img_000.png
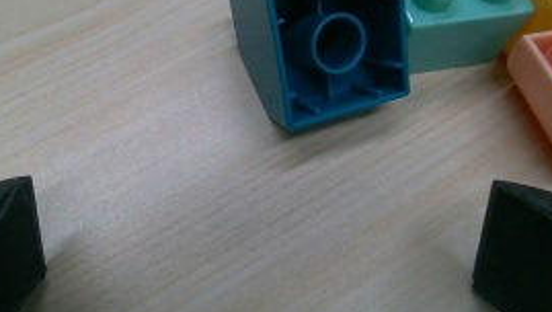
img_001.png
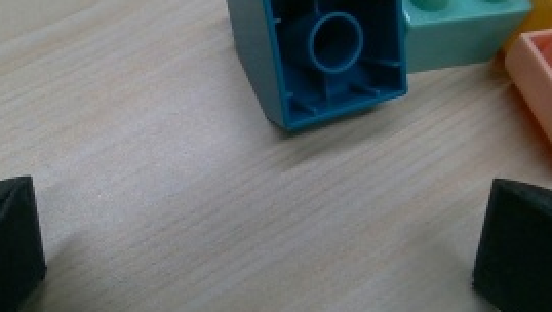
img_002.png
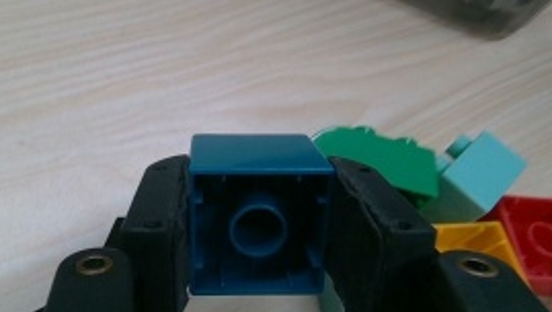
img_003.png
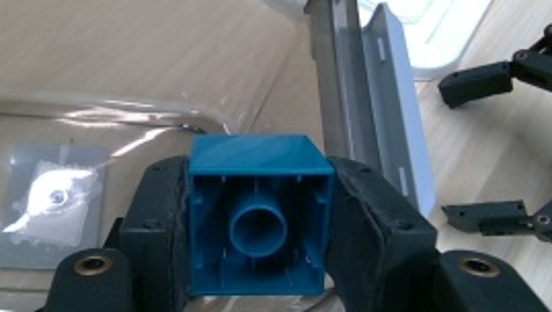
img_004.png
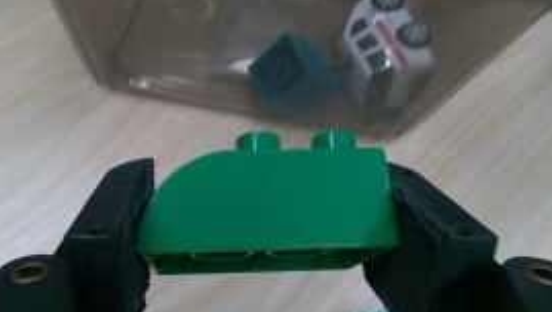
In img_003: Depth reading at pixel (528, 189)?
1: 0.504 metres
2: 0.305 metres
2
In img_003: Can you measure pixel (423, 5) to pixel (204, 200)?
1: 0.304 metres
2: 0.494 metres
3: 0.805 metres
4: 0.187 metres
1
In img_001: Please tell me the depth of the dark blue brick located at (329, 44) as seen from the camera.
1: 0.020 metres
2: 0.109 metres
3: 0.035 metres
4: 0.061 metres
2
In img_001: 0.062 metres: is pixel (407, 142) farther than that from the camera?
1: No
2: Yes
2
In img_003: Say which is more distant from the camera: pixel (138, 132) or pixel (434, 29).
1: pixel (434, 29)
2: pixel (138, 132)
1
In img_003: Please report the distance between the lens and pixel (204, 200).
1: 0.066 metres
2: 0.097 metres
2
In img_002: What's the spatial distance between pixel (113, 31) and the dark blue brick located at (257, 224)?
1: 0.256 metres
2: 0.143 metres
2
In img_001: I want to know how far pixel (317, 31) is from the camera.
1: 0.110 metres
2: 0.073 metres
1
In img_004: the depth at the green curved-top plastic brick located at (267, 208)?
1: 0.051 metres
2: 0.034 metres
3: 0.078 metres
3
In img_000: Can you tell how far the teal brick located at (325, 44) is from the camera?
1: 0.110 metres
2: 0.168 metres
1
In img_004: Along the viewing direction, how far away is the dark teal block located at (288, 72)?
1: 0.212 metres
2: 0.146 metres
1
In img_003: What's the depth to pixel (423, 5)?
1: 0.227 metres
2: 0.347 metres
2
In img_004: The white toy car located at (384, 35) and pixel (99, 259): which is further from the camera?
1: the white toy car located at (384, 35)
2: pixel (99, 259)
1
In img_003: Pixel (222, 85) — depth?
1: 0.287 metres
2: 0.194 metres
1
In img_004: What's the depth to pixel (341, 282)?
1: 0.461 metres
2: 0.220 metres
2
